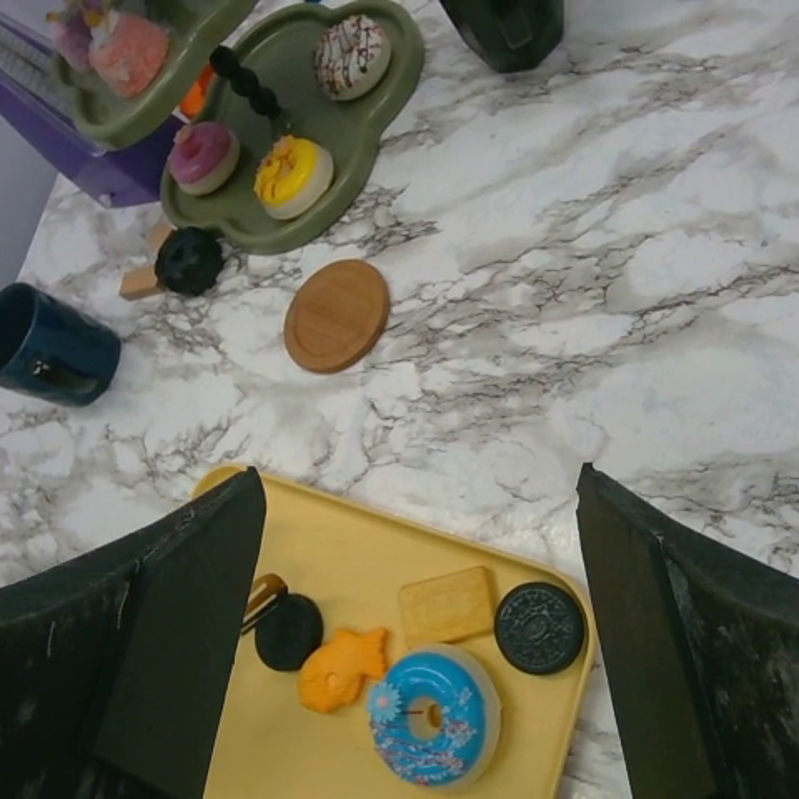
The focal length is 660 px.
the yellow plastic tray at pixel column 347, row 556 L/R of the jaws = left
fingertip advance needed to reach the yellow plastic tray at pixel column 347, row 556 = 10.9 cm
fingertip-to-doughnut at pixel column 435, row 706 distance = 22.8 cm
